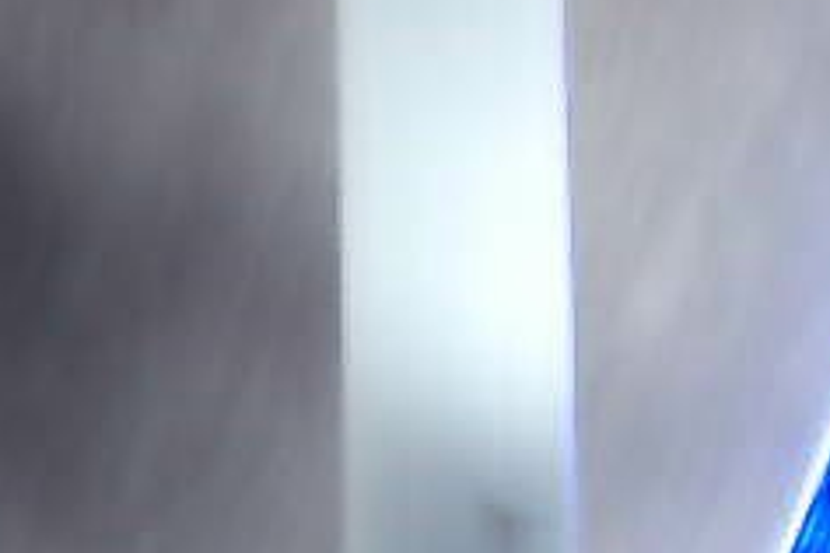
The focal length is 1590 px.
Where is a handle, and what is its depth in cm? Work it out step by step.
Pixel: (446, 250)
Edge pixels: (345, 392), (572, 390)
Apparent span = √((572 - 345)² + (392 - 390)²) = 227 px
Real span ≈ 1.7 cm
Depth = focal length × real span / apparent span = 1590 × 1.7 / 227 = 11.9 cm
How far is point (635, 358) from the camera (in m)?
0.236
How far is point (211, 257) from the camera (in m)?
0.237
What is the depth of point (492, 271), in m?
0.114
